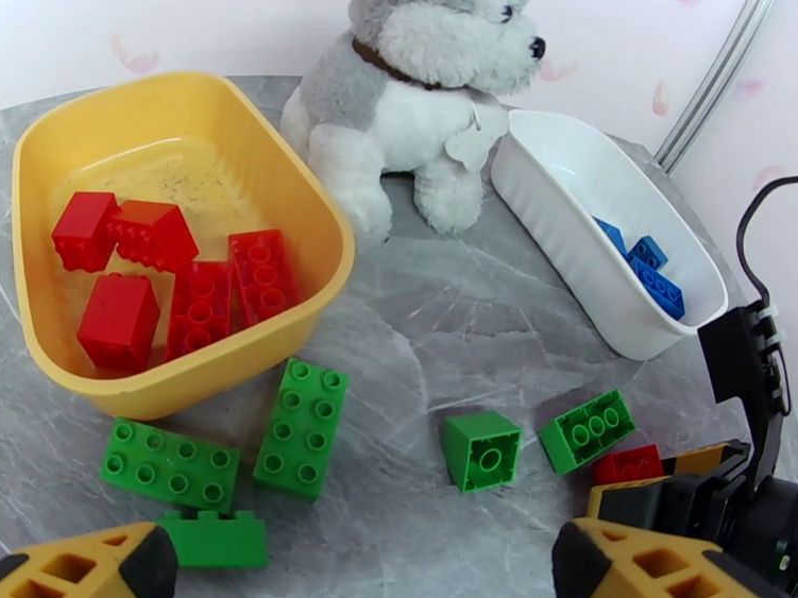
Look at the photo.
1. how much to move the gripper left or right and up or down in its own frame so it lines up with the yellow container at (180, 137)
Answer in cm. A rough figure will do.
You'd move 15 centimetres to the left and 8 centimetres up.
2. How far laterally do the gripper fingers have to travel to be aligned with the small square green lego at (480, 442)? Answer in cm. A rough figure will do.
About 6 centimetres to the right.
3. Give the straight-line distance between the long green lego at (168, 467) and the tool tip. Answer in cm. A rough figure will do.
13 centimetres away.
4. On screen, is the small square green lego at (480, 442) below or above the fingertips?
The small square green lego at (480, 442) appears above the fingertips in the 2D image.
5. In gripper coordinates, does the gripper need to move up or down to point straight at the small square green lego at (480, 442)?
The gripper should go down.
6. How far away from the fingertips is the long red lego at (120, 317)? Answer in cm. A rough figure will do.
17 centimetres from the fingertips.
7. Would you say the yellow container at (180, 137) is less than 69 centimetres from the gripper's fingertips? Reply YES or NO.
YES.
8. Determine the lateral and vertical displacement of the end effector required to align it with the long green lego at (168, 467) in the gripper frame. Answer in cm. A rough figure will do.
Aligning the claw with the long green lego at (168, 467) in the end effector's frame takes 9 centimetres to the left and 5 centimetres down.
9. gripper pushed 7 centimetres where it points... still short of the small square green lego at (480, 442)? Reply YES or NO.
YES.
